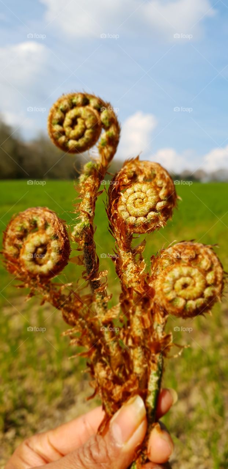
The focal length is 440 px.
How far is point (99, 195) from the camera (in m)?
0.192
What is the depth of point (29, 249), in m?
0.178
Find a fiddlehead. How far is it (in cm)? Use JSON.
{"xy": [80, 137], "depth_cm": 20.0}
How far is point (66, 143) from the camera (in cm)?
20.2
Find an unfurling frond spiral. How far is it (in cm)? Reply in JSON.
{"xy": [187, 279], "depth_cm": 18.5}
